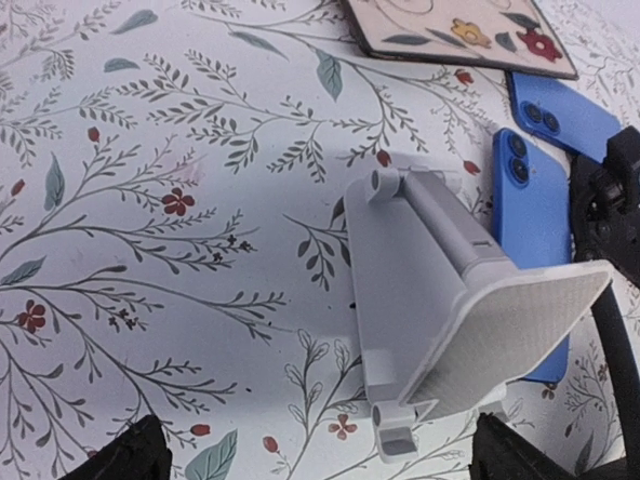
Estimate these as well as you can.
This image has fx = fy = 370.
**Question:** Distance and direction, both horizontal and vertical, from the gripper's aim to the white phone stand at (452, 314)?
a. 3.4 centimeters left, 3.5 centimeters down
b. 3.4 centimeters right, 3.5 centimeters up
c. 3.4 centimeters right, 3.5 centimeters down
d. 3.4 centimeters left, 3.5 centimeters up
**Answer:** b.

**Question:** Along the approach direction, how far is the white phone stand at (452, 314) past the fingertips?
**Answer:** 1.1 centimeters

